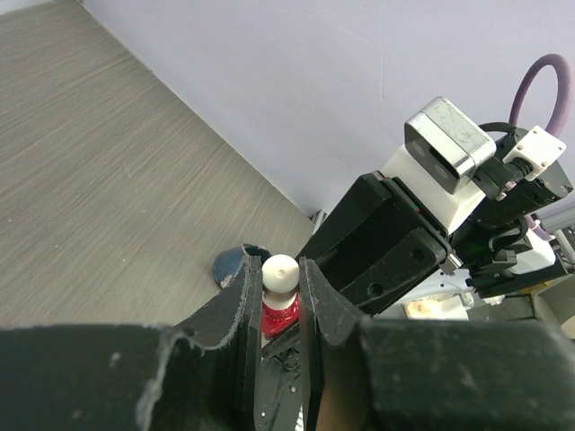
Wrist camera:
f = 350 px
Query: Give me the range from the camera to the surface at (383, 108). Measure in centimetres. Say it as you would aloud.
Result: seventy centimetres
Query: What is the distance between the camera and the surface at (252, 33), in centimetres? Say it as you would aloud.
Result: sixty-eight centimetres
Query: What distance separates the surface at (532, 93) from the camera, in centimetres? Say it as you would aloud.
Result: sixty centimetres
